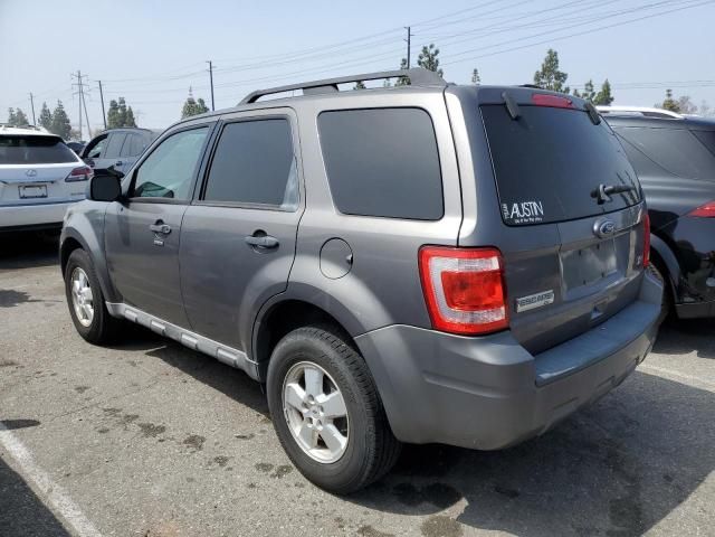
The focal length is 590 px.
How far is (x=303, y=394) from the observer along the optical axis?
2.85 meters

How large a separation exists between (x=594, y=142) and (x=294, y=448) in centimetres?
214

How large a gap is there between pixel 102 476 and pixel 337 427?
1.24 metres

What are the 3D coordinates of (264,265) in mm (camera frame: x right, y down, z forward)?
(-462, -14, 2926)

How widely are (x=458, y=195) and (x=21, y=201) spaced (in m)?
7.31

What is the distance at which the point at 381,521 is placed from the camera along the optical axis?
262cm

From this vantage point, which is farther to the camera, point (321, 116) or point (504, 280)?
point (321, 116)

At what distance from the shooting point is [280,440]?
119 inches

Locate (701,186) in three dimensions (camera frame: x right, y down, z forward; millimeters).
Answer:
(2600, -622, 4469)

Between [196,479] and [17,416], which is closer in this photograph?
[196,479]

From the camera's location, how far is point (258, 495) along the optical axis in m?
2.82

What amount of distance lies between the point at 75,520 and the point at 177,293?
1406mm

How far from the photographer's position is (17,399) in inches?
153

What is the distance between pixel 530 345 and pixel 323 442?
3.68ft

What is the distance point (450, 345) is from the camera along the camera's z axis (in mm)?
2246

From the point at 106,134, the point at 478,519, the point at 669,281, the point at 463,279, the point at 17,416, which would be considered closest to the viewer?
the point at 463,279

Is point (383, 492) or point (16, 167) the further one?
point (16, 167)

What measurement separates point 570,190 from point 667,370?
237cm

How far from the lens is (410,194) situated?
2.42 m

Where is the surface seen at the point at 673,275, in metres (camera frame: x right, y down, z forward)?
(2.42, 0.06, 4.52)

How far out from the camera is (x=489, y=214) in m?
2.26

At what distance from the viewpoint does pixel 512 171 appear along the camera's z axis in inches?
94.6

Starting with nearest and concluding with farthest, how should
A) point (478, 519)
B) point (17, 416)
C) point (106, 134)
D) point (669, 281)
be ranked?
point (478, 519) < point (17, 416) < point (669, 281) < point (106, 134)
